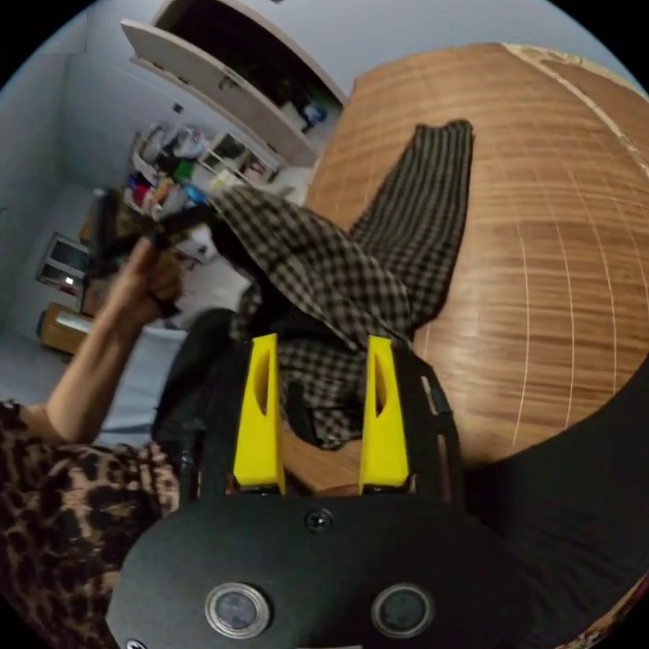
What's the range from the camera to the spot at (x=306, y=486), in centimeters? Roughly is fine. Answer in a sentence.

The distance between the lens and the spot at (x=306, y=486) is 29 cm.

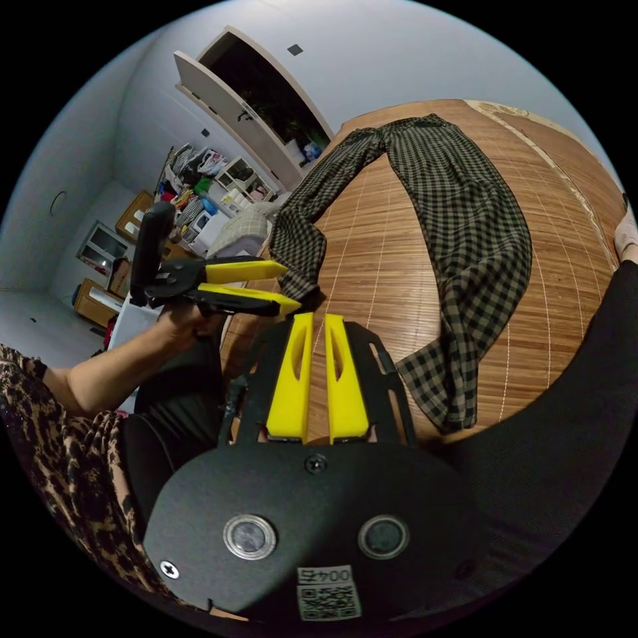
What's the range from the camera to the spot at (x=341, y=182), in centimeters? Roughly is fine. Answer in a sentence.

The distance between the lens and the spot at (x=341, y=182) is 41 cm.

